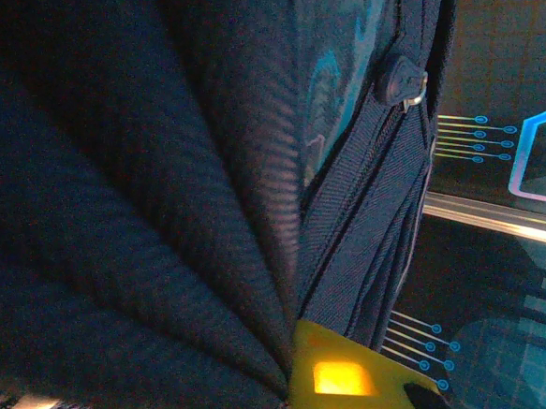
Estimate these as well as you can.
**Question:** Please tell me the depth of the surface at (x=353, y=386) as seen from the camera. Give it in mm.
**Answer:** 70 mm

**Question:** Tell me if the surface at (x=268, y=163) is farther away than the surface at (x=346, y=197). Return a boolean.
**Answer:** false

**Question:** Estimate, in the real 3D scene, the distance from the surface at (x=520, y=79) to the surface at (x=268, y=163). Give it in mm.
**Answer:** 514 mm

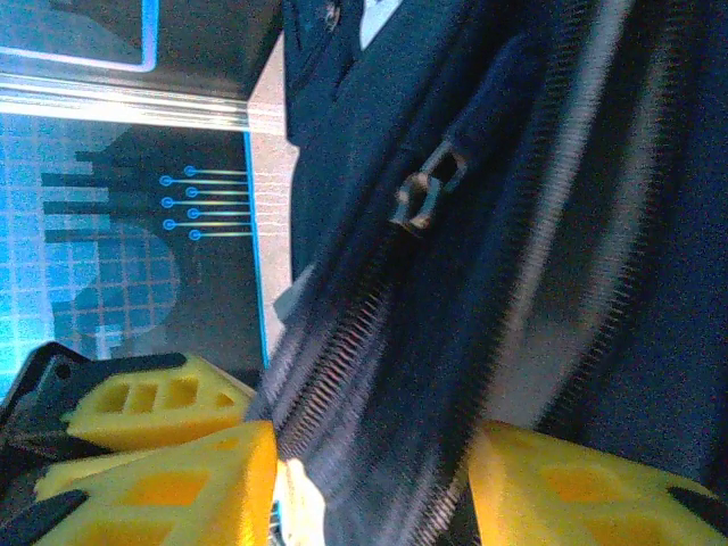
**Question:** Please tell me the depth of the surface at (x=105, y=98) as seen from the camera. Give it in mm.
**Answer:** 676 mm

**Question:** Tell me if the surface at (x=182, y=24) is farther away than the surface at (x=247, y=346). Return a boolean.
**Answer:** false

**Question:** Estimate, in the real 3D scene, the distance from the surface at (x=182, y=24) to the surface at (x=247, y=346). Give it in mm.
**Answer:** 484 mm

